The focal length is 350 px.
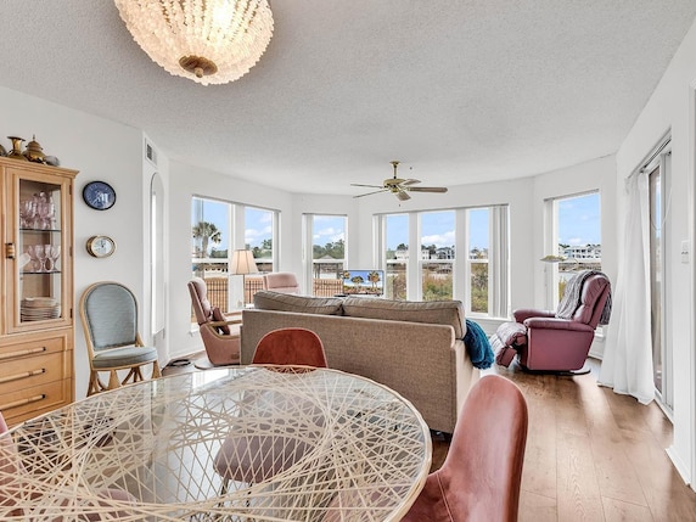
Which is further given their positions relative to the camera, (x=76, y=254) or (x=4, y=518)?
(x=76, y=254)

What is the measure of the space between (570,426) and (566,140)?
2.70 meters

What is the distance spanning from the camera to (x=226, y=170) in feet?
15.9

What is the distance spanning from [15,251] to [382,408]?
8.13 ft

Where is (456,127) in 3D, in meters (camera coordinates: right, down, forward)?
(0.99, -1.21, 3.20)

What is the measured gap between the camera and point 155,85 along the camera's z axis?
8.05ft

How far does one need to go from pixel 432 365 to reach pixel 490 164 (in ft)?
10.4

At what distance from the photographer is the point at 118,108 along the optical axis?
284 centimetres

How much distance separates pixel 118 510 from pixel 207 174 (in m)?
4.70

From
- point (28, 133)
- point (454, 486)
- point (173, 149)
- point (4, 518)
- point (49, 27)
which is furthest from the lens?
point (173, 149)

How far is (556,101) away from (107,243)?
3852 millimetres

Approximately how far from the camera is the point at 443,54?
2053 millimetres

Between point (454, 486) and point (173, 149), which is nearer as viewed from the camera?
point (454, 486)

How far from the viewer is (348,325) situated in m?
2.63

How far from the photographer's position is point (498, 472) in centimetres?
89

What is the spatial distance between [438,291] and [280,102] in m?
4.46

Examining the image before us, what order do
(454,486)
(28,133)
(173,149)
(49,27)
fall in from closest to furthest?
(454,486)
(49,27)
(28,133)
(173,149)

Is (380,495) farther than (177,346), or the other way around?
(177,346)

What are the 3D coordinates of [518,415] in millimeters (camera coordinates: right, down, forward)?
(425, 384, 877)

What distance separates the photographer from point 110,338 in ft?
9.77

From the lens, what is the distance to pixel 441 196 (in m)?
6.02

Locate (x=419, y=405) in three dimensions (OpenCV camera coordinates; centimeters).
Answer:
(49, 99, 242)

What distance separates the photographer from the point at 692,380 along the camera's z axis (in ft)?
5.88
